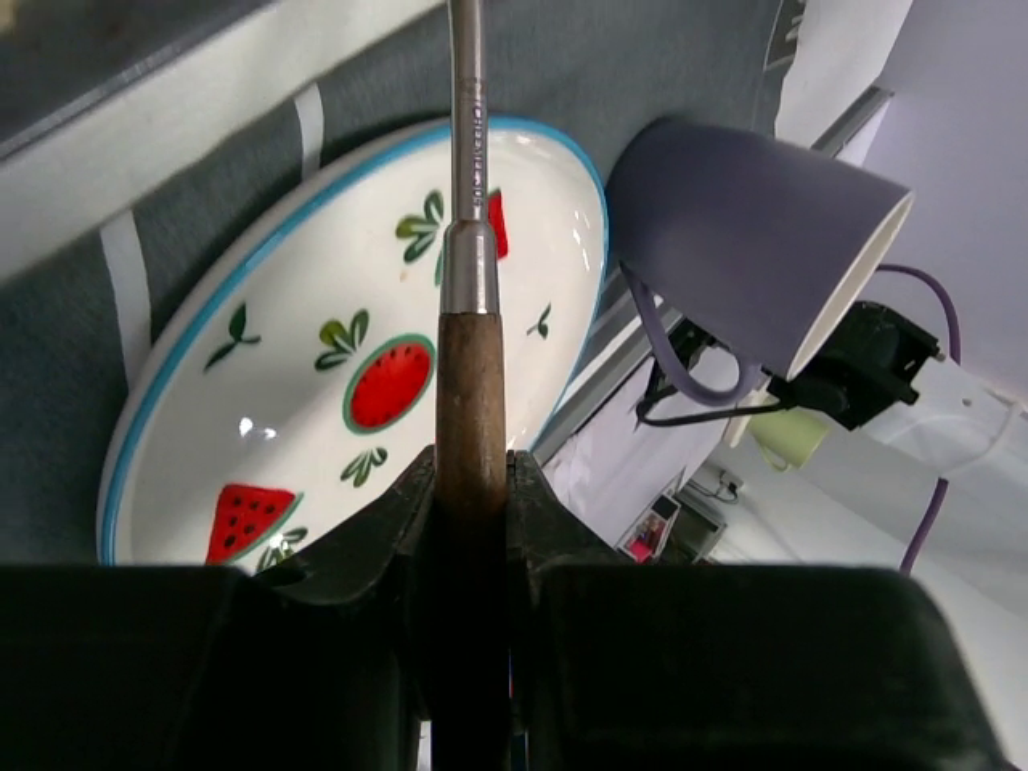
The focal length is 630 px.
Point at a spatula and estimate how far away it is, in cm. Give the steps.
Position in the image: (469, 403)
Opposite edges: (437, 385), (503, 385)
Apparent size = 503 - 437 = 66 px
Physical size ~ 1.1 cm
Depth = focal length * physical size / apparent size = 630 * 1.1 / 66 = 10.5 cm
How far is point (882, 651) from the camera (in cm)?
3.2
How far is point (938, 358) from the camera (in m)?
0.446
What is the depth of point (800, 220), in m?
0.223
